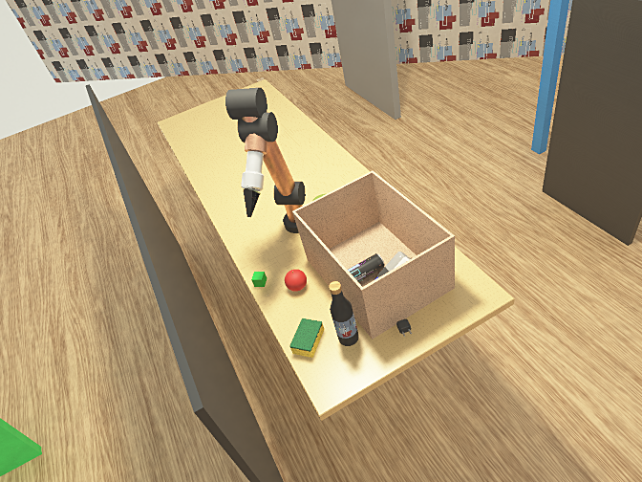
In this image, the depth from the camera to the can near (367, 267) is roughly 4.9 ft.
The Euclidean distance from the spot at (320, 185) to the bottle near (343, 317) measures 2.6 ft.
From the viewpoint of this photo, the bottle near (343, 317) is 4.2 ft away.
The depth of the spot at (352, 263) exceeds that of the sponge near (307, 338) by 0.7 ft.
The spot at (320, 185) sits 6.3 ft from the camera.
